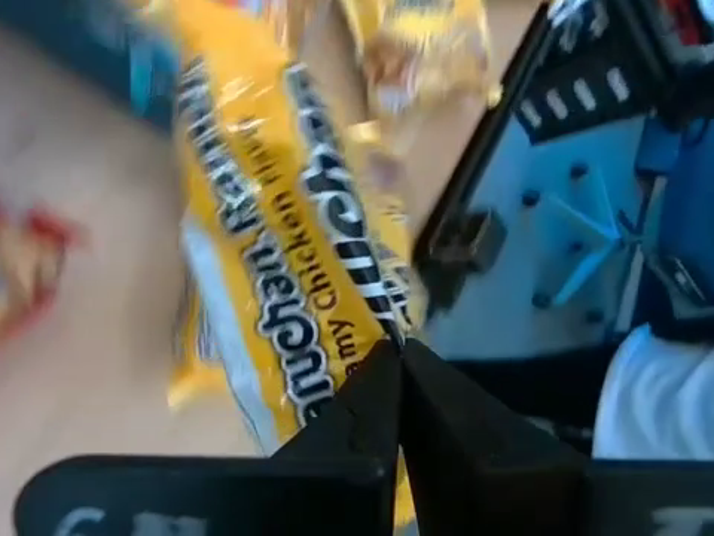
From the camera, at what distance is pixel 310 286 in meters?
0.110

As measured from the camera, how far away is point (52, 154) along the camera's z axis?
241mm

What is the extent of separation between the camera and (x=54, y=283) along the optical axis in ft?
0.591

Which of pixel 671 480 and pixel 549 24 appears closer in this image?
pixel 671 480

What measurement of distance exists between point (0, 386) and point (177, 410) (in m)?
0.086

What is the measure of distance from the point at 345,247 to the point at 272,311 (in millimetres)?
22

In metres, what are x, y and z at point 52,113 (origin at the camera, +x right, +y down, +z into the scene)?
(-0.155, -0.078, 0.242)

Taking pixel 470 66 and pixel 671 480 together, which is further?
pixel 470 66

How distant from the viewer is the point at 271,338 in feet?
0.358

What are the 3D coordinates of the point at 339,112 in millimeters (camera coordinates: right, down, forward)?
(-13, -113, 350)

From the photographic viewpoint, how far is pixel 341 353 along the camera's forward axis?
0.342 ft

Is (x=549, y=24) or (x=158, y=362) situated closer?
(x=158, y=362)

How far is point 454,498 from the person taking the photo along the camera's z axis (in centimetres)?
6.5

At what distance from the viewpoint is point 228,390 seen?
25.8 cm

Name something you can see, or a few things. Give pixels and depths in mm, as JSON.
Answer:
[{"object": "yellow packet", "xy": [301, 298], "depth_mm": 110}]

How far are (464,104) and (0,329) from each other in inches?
15.23

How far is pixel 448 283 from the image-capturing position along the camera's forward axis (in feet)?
1.165

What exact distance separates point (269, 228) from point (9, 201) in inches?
7.39
